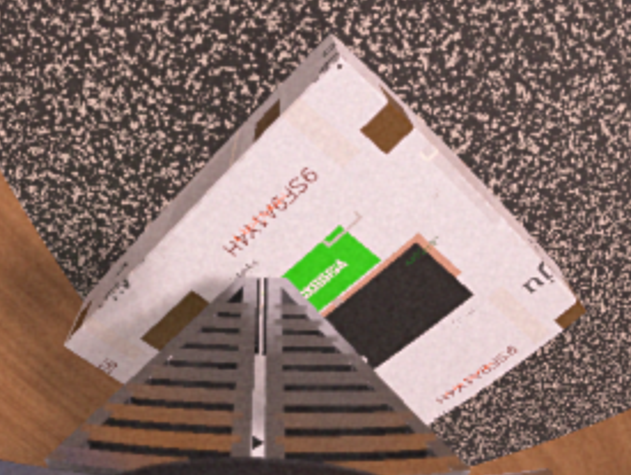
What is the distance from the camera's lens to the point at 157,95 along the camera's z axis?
16.9 cm

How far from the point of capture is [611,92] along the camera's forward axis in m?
0.17

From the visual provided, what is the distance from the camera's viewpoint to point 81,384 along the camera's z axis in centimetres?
23.9

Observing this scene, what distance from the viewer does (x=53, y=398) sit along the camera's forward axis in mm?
244

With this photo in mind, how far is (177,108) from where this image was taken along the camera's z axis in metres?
0.17

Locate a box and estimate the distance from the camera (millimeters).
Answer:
(343, 246), 165 millimeters

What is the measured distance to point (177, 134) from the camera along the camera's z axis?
0.18m
